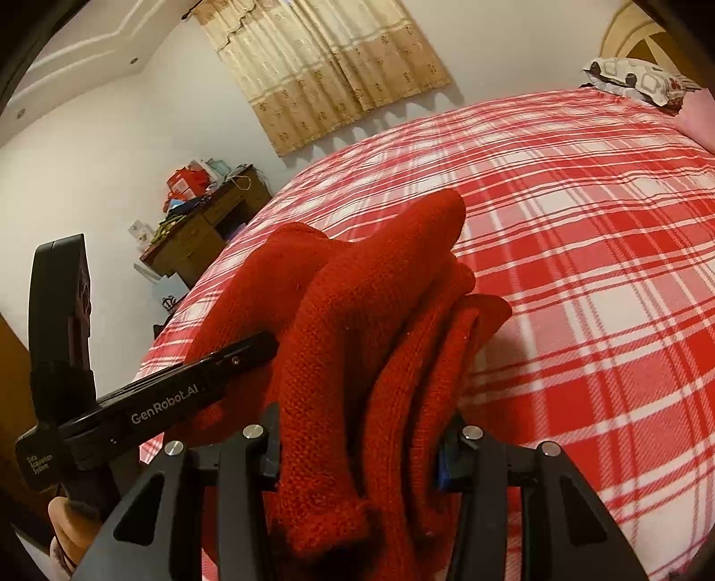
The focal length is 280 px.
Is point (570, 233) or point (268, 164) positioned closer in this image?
point (570, 233)

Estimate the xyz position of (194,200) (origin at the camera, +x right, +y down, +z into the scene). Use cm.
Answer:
(-119.1, -76.9, 160.2)

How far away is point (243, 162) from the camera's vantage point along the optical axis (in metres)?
2.147

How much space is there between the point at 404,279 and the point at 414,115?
2.118 metres

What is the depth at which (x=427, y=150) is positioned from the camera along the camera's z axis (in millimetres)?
571

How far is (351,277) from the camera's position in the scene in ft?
0.317

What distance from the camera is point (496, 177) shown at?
13.05 inches

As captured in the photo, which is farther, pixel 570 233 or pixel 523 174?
pixel 523 174

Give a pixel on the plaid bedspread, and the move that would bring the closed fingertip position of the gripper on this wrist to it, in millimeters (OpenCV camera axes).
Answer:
[581,267], offset (183, -70, 43)

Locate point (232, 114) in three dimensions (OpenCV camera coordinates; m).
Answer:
(-1.131, -1.704, 1.787)

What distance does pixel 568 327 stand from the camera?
151 millimetres

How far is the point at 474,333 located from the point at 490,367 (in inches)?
2.91

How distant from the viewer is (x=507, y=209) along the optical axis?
0.272 m

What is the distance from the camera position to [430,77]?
1.342 m

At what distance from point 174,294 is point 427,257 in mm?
2178

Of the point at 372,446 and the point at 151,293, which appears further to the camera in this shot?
the point at 151,293

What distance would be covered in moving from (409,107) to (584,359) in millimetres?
2112

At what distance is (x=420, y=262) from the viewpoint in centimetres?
10.3
